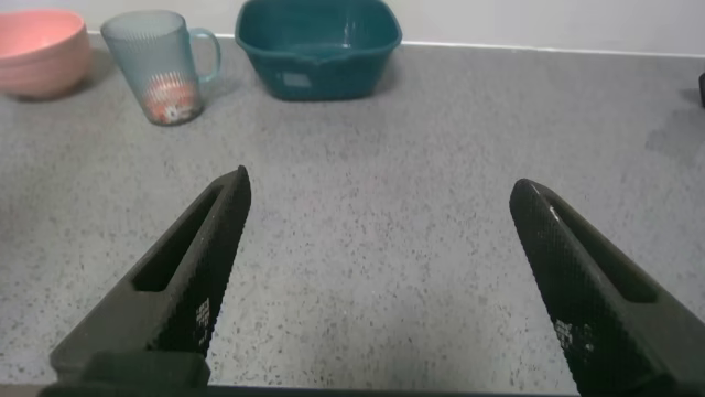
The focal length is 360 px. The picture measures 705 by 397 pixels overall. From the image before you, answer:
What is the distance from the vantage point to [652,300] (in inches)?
3.00

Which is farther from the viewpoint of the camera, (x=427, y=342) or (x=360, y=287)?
(x=360, y=287)

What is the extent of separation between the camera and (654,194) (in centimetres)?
38.4

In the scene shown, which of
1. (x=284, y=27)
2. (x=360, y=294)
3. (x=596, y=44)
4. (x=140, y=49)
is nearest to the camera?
(x=360, y=294)

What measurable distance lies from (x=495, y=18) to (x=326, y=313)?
56.9cm

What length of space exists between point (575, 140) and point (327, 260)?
1.165 ft

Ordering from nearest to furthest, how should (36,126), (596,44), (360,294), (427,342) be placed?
(427,342), (360,294), (36,126), (596,44)

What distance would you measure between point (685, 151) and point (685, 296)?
240 millimetres

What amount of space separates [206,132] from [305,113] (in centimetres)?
12.6

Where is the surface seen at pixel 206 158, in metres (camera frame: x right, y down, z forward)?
(-0.161, -0.049, 0.401)

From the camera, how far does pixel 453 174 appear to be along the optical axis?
39.5 cm

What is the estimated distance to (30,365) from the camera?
246 mm

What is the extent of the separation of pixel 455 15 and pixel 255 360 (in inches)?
23.38

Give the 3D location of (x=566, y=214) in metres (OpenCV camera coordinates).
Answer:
(0.059, 0.003, 0.098)

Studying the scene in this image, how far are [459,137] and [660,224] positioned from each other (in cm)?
22.1

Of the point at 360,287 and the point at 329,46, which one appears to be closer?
the point at 360,287

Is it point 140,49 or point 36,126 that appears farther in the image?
point 36,126

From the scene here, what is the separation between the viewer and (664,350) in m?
0.065

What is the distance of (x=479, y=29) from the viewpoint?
60.6 centimetres

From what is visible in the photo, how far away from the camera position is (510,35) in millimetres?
613

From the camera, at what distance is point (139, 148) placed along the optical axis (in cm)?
40.9

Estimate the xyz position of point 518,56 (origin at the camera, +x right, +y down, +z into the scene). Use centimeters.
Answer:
(28.8, -24.9, 60.8)

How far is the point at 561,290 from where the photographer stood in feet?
0.302
